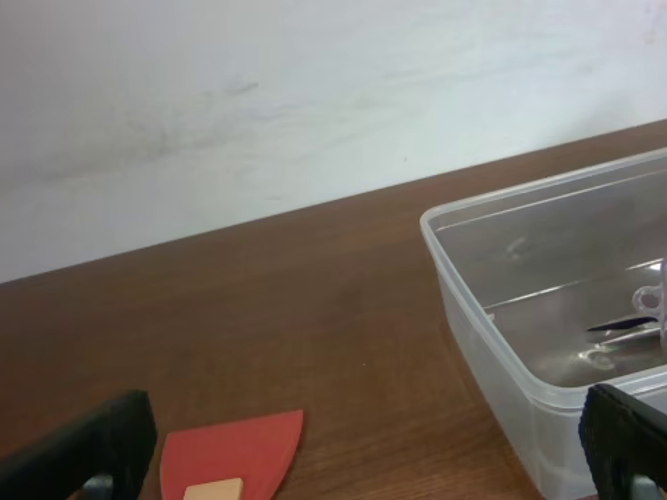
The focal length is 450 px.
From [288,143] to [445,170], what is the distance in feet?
0.722

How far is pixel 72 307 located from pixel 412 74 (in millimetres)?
490

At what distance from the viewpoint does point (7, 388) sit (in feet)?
1.410

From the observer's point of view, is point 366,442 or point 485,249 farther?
point 485,249

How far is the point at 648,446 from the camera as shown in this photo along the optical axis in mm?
69

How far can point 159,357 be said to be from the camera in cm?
41.5

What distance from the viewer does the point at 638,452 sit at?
0.072 metres

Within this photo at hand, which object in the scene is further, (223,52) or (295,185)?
(295,185)

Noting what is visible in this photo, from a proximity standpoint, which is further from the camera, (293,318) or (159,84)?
(159,84)

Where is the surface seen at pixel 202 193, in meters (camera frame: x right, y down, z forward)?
(-0.170, -0.074, 0.607)

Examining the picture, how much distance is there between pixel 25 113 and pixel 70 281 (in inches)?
8.07

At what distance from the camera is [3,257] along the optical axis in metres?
0.618

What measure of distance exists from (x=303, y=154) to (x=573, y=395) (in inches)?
19.00

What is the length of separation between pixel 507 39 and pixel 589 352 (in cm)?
43.0

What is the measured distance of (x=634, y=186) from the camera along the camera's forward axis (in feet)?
1.061

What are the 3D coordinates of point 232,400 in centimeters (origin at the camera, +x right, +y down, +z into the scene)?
(-7.5, 11.4, 34.7)

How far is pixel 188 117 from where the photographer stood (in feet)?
1.850

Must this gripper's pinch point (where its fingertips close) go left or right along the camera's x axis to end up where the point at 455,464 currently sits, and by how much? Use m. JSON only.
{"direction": "right", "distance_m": 0.064}

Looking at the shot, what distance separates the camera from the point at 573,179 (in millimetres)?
317

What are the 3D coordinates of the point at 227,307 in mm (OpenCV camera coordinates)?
(-105, 57, 459)

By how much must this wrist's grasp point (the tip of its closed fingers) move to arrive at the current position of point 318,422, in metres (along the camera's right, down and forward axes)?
(-0.017, 0.084, 0.214)

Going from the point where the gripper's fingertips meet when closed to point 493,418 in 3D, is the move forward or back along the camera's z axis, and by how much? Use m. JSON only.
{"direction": "forward", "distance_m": 0.181}

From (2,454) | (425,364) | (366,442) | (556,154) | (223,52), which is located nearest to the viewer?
(366,442)

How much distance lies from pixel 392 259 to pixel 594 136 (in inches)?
15.55

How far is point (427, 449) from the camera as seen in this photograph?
271 mm

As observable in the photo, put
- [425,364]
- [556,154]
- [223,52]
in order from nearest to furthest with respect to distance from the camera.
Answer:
[425,364], [223,52], [556,154]

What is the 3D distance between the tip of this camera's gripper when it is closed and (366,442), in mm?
211
